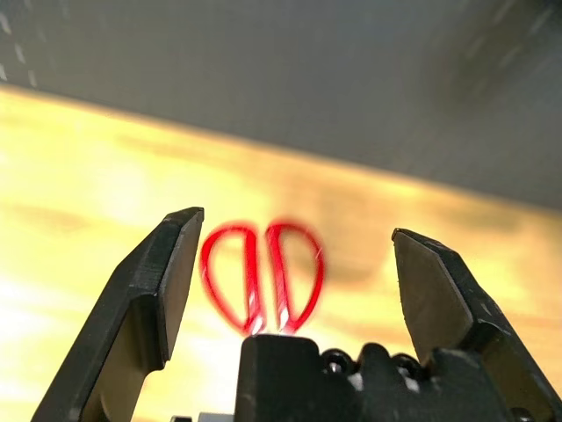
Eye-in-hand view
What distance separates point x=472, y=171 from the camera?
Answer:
approx. 0.331m
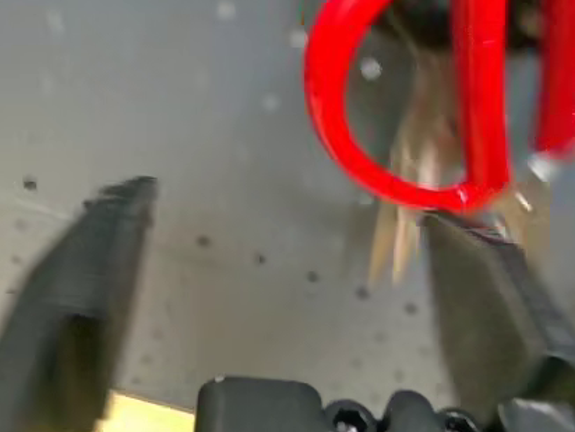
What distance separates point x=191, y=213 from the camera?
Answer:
approx. 0.215m
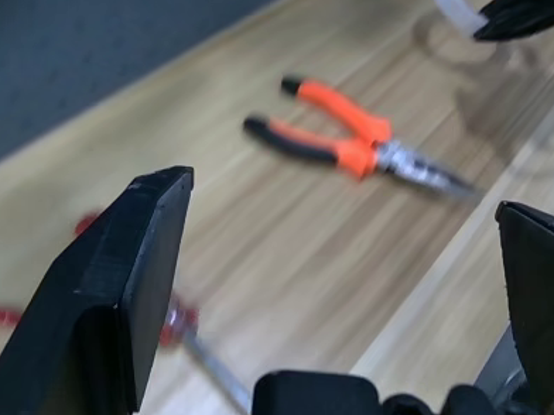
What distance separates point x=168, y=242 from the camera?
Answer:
approx. 0.113m
